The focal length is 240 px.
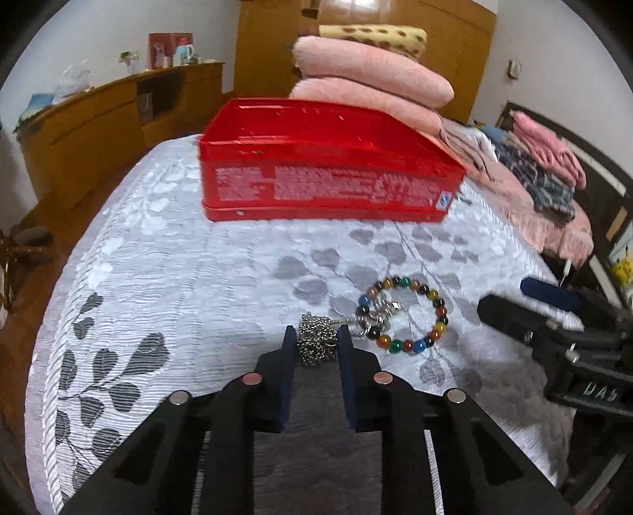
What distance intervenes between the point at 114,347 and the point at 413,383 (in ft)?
0.579

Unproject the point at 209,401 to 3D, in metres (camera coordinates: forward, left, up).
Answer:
(0.067, 0.036, -0.044)

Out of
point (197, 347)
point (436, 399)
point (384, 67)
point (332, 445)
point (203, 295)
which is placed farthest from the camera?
point (384, 67)

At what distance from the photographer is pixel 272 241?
18.1cm

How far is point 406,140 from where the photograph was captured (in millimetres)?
292

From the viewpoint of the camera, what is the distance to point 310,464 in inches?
3.37

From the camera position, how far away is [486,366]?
13.0cm

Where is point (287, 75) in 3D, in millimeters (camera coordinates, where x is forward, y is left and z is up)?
(2724, 426, 2855)

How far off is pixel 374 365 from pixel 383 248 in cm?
12.6

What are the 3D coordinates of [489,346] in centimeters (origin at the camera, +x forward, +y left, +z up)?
(14.2, -12.9, -5.7)

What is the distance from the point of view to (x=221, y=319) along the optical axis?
0.131 metres

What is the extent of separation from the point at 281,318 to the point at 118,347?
0.344 ft

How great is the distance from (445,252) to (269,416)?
205 mm

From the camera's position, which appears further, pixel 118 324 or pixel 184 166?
pixel 184 166

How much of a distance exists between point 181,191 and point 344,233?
16.9 cm

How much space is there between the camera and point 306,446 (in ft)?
0.301

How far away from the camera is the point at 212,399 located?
6.6cm

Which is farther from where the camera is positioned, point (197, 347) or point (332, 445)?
point (197, 347)

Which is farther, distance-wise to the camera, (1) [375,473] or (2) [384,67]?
(2) [384,67]

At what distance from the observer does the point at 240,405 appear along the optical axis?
6.1 cm

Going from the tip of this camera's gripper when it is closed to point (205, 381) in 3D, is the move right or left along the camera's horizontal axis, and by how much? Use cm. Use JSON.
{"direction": "left", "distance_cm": 5.6}

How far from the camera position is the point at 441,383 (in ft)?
0.397

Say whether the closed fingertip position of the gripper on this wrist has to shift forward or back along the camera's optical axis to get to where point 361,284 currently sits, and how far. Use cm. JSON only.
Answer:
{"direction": "forward", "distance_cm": 3.5}

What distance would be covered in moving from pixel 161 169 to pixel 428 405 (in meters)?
0.336

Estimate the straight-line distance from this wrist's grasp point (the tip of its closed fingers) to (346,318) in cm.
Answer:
2.3

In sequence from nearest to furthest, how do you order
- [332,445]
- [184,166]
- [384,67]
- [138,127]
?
1. [332,445]
2. [184,166]
3. [384,67]
4. [138,127]

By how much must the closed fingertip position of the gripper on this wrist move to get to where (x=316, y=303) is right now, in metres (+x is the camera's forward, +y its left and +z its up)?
(0.019, 0.000, 0.014)
